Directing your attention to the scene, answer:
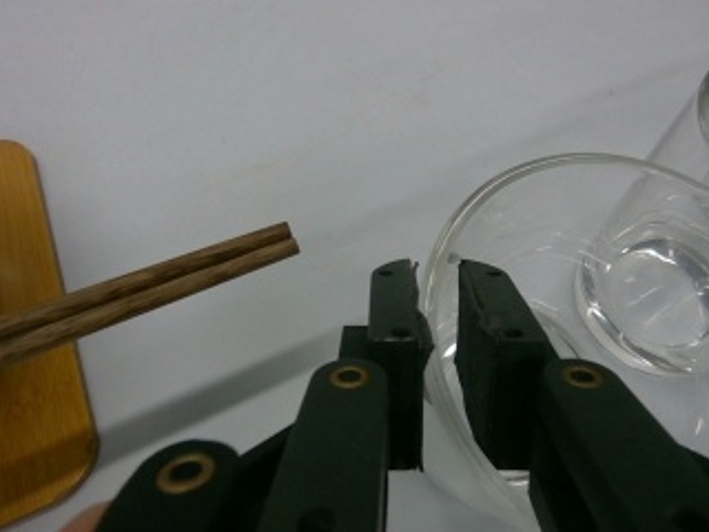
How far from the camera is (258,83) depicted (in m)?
0.224

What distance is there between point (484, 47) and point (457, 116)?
5.2 centimetres

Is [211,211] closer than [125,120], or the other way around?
[211,211]

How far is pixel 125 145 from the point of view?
0.205m

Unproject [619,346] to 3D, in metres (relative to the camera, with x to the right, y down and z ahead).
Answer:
(0.093, 0.029, 0.161)

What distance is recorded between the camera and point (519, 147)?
0.210 metres

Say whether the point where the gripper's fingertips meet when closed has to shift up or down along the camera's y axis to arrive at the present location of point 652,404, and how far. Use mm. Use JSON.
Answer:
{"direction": "down", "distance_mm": 40}

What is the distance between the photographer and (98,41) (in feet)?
0.768

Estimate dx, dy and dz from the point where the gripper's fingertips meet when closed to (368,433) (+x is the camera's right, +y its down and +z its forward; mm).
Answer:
(-17, 13, -53)

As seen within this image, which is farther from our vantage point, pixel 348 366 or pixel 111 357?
pixel 111 357

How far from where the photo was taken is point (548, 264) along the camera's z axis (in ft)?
0.579

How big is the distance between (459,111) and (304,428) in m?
0.191

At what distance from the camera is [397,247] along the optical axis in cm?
18.4

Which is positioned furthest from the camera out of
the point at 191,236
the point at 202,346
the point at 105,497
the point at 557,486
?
the point at 191,236

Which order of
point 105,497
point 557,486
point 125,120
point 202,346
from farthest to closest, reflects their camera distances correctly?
point 125,120 → point 202,346 → point 105,497 → point 557,486

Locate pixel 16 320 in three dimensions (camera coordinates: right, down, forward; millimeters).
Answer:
(-71, 12, 108)

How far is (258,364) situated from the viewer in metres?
0.162

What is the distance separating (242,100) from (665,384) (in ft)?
0.672

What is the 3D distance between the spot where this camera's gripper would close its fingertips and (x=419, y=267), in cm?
6.9

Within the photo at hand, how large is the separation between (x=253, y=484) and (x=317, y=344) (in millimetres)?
102

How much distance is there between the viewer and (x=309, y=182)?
19.8cm

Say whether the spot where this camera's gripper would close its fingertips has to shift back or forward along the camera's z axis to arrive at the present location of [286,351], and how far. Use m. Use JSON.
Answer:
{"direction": "forward", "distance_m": 0.052}

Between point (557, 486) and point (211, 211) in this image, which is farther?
point (211, 211)

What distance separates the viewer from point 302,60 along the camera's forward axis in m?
0.231

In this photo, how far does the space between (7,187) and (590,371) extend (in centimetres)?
21.0

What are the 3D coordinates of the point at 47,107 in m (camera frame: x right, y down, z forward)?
(-0.129, -0.067, 0.214)

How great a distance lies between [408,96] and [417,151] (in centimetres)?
3.4
